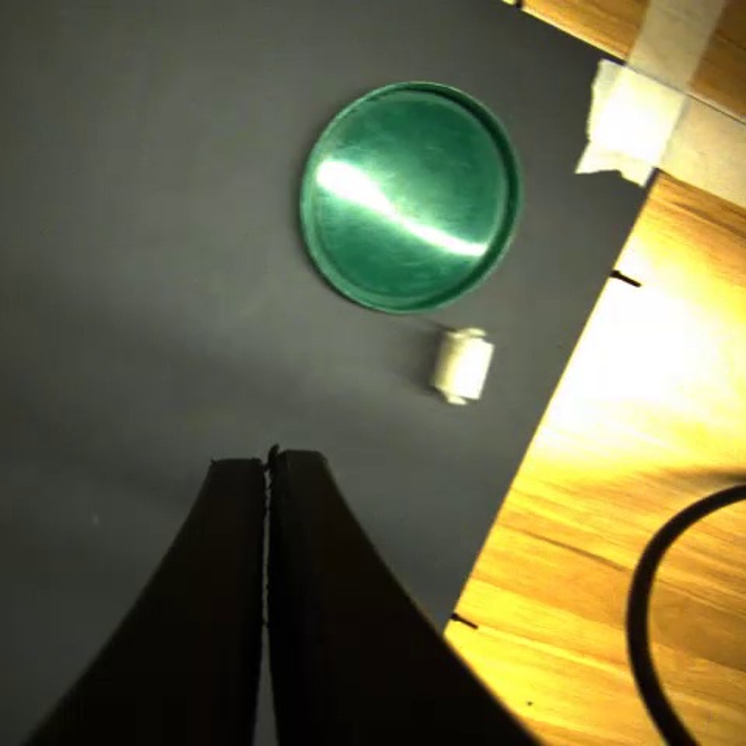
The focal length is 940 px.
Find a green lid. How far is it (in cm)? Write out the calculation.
Position in the image: (411, 196)
Opposite edges: (409, 83), (409, 313)
Span in the image = 313 - 83 = 230 px
Real span ≈ 7.8 cm
Distance = focal length * real span / span in the image = 940 * 7.8 / 230 = 31.9 cm
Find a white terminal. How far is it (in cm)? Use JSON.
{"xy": [460, 364], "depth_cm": 32.6}
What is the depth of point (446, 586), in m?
0.353
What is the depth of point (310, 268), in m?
0.326
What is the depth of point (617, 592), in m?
0.361
